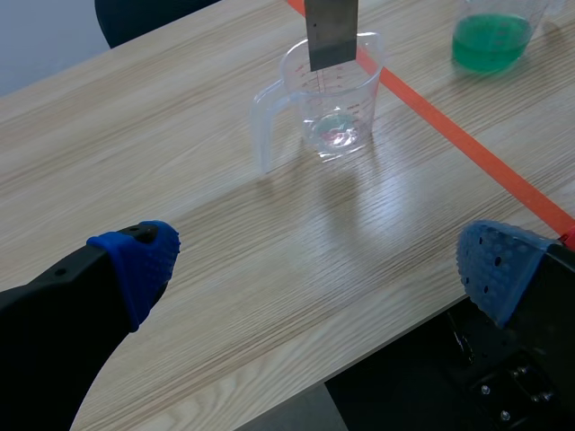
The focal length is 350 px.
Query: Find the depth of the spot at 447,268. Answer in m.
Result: 0.281 m
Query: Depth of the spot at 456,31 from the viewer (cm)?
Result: 38.4 cm
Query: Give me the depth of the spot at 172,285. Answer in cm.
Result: 31.7 cm
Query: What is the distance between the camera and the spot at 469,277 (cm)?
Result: 9.8 cm
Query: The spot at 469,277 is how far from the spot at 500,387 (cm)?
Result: 40.9 cm
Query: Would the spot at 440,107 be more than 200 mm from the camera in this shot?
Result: yep
